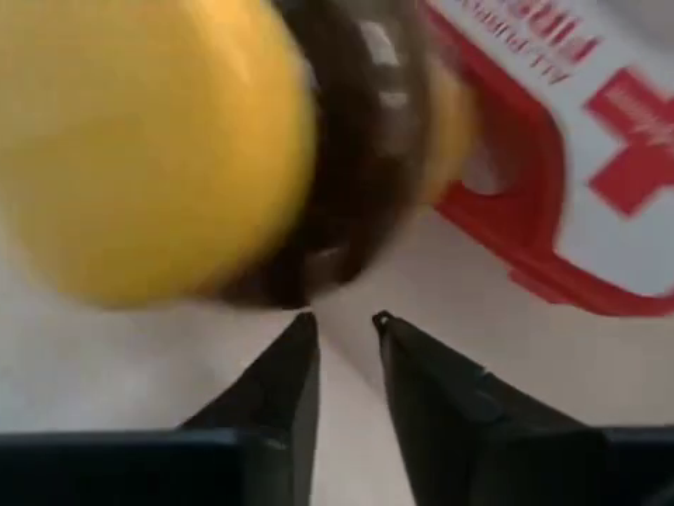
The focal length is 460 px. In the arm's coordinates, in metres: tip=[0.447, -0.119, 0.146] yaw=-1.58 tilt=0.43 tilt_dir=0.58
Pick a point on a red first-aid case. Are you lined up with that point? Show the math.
Red first-aid case: at (614, 141)
Where the gripper would land: (396, 291)
Offset right in the image ~ 0.078 m
Offset up in the image ~ 0.058 m
Image right, in the arm's axes = (cos(yaw), sin(yaw)) = (cos(-1.58), sin(-1.58)) = (-0.009, -1.000)
Image up, in the arm's axes = (-sin(yaw), cos(yaw)) = (1.000, -0.009)
Move = offset right * image right + offset up * image up = 0.078 * (-0.009, -1.000) + 0.058 * (1.000, -0.009) = (0.057, -0.079) m
New position = tip + move = (0.447, -0.119) + (0.057, -0.079) = (0.504, -0.198) m
Distance to move = sqrt(0.057**2 + (-0.079)**2) = 0.097 m
Lined up (within 0.02 m)? 0.097 >= 0.02, so no
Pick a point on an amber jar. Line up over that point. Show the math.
Amber jar: at (138, 156)
Where the gripper would land: (396, 291)
Offset right in the image ~ -0.021 m
Offset up in the image ~ 0.032 m
Image right, in the arm's axes = (cos(yaw), sin(yaw)) = (cos(-1.58), sin(-1.58)) = (-0.009, -1.000)
Image up, in the arm's axes = (-sin(yaw), cos(yaw)) = (1.000, -0.009)
Move = offset right * image right + offset up * image up = -0.021 * (-0.009, -1.000) + 0.032 * (1.000, -0.009) = (0.032, 0.021) m
New position = tip + move = (0.447, -0.119) + (0.032, 0.021) = (0.479, -0.098) m
Distance to move = sqrt(0.032**2 + 0.021**2) = 0.038 m
Lined up already (within 0.02 m)? 0.038 >= 0.02, so no
